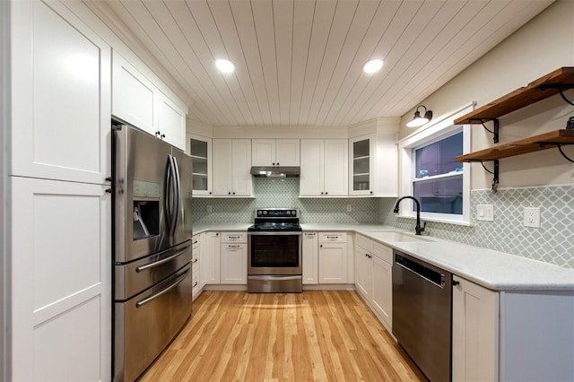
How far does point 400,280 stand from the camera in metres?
1.80

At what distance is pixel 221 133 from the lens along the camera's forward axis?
3.44 m

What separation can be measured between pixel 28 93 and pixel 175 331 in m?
1.98

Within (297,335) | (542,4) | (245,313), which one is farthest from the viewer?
(245,313)

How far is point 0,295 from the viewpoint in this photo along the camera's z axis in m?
0.84

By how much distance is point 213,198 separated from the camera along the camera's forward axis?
12.1 feet

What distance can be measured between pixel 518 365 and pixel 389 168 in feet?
8.10

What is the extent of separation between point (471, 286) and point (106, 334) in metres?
2.14

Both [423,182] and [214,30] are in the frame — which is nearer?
[214,30]

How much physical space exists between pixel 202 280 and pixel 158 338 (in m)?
1.17

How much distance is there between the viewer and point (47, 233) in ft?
3.24

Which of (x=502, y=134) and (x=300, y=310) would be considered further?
(x=300, y=310)

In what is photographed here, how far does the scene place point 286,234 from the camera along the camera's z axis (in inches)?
119

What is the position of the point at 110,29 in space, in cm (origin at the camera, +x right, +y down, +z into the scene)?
(-112, -103, 135)

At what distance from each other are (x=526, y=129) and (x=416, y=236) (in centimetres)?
132

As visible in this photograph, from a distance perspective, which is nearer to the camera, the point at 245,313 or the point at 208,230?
the point at 245,313

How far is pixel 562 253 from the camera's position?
3.98 ft

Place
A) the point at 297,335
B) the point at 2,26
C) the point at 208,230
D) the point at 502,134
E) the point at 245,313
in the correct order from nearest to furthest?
the point at 2,26 < the point at 502,134 < the point at 297,335 < the point at 245,313 < the point at 208,230

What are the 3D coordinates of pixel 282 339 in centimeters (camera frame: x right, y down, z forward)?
(-5, 140, 200)

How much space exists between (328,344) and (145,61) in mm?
2853

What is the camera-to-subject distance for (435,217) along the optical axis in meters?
2.37

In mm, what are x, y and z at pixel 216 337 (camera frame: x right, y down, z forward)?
(-673, 1402, 2027)

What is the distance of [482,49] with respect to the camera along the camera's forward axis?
1622 millimetres
